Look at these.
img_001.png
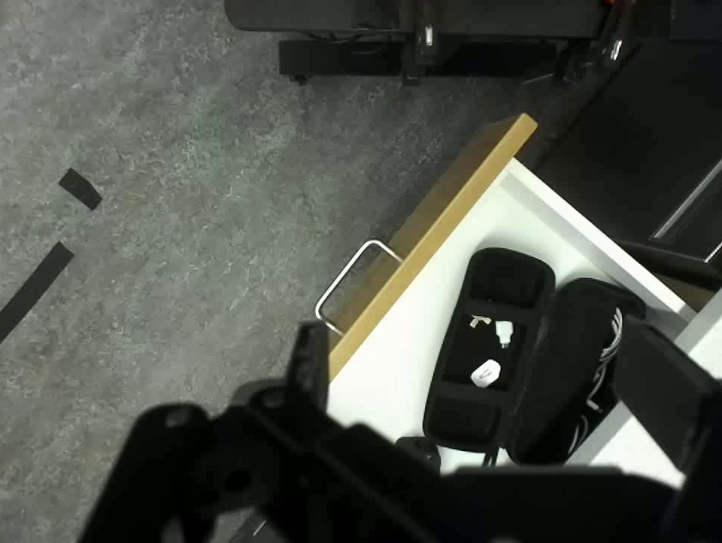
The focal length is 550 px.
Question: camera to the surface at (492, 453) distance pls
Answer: 0.65m.

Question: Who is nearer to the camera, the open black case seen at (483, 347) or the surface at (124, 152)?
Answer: The open black case seen at (483, 347).

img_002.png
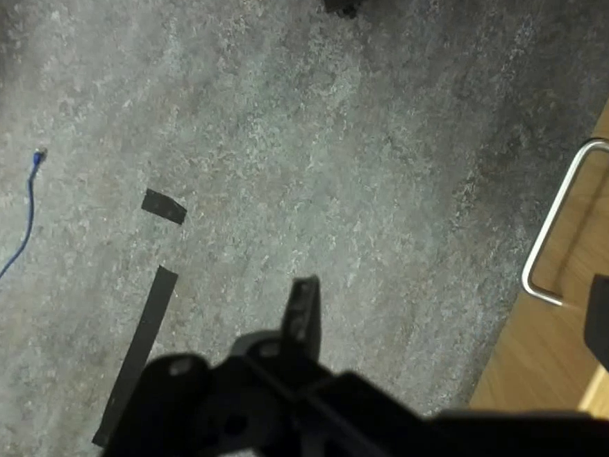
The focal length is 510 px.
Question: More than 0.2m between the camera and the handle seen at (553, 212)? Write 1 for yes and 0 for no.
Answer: 1

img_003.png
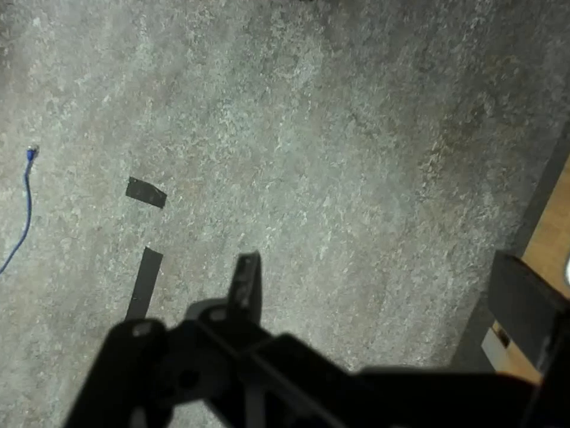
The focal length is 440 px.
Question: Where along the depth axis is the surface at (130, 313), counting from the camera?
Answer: 1.16m.

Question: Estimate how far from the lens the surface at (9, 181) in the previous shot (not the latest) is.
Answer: 1.25m.

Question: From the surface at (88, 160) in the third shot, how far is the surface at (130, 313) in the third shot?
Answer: 0.41m.

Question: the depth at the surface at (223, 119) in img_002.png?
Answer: 1.13m.

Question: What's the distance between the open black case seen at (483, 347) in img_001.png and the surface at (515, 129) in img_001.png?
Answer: 0.26m.

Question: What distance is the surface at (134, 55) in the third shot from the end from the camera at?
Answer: 1.28m.

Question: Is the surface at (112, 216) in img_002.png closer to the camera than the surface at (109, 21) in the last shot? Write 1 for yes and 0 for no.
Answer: 0

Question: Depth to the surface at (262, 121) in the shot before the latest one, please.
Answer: 1.12m.

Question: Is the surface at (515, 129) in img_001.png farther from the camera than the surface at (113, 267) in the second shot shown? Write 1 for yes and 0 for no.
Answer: 0

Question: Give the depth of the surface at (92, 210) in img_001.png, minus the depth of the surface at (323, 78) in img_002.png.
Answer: 0.26m.

